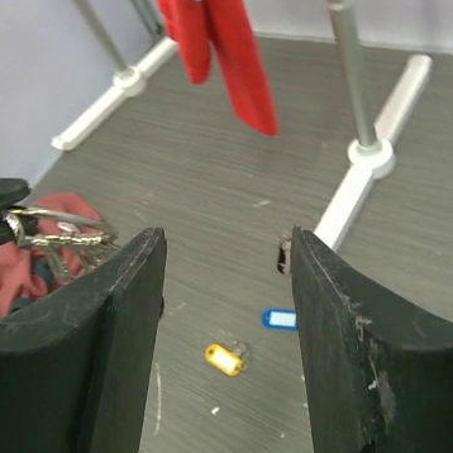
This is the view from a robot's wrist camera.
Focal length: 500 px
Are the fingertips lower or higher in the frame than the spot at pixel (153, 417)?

The fingertips are higher in the frame.

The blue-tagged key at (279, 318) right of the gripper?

yes

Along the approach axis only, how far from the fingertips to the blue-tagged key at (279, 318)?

Still 163 mm.

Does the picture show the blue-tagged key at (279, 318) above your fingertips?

No.

